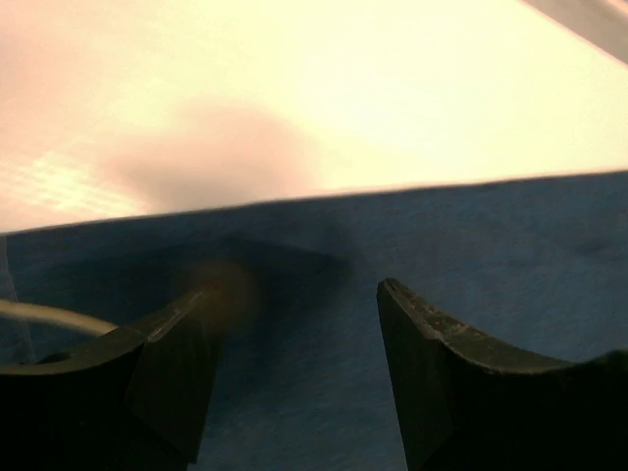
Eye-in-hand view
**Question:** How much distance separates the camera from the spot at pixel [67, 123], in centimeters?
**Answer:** 12.5 cm

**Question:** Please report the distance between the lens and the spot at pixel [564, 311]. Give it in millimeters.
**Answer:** 206 mm

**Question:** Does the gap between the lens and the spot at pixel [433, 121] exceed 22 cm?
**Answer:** Nope

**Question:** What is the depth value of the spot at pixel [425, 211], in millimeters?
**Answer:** 170 mm

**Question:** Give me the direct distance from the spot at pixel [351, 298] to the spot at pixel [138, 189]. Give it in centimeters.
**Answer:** 9.3 cm

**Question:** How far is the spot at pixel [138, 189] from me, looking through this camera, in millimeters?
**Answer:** 134 mm

